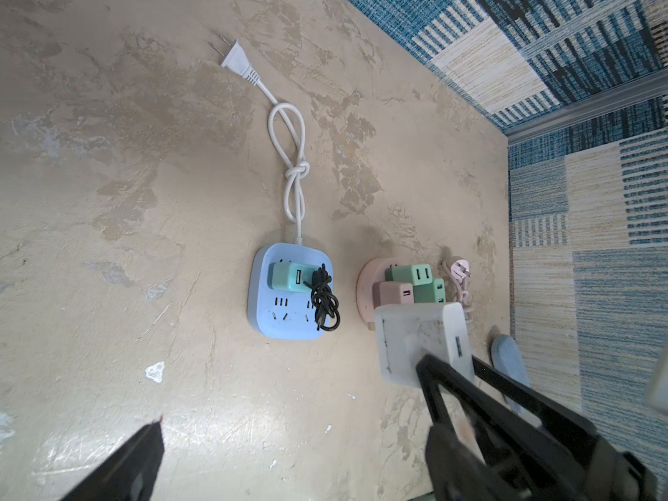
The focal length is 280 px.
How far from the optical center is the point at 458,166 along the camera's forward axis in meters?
0.603

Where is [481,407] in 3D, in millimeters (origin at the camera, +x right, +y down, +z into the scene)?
(82, 84, 174)

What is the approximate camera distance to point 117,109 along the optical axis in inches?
8.89

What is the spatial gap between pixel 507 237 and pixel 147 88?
783 millimetres

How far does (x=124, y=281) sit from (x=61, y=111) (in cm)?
14.3

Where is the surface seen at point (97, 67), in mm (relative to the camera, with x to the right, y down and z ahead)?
(-207, -150, 216)

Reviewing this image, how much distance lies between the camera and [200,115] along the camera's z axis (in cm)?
27.3

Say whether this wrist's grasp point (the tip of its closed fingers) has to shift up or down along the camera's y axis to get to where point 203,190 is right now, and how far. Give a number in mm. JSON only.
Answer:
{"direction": "up", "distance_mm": 107}

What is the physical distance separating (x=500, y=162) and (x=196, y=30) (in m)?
0.712

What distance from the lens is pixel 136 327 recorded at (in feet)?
0.783

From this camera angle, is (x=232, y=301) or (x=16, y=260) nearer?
(x=16, y=260)

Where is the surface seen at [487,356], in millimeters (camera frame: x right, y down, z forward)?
(338, 223, 688)

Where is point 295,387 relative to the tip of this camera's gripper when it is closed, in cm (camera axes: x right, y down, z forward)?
(-3.7, 11.0, 25.2)

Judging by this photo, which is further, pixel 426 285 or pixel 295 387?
pixel 426 285

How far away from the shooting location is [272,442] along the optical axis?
32.9 centimetres

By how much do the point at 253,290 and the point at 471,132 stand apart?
0.589m

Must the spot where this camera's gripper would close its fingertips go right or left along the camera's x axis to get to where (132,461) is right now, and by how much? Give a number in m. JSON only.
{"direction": "left", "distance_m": 0.040}

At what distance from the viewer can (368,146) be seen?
42.8 centimetres

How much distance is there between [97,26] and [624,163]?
929 mm

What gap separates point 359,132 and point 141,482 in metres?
0.419

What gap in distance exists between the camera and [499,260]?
2.352 ft

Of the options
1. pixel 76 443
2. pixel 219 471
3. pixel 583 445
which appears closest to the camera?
pixel 583 445

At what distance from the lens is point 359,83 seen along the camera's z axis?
418mm

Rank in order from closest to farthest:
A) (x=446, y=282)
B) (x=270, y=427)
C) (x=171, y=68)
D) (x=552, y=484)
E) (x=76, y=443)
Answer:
(x=552, y=484), (x=76, y=443), (x=171, y=68), (x=270, y=427), (x=446, y=282)

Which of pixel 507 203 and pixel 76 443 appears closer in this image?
pixel 76 443

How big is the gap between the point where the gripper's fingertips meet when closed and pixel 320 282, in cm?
20.0

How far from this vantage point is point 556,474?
146 mm
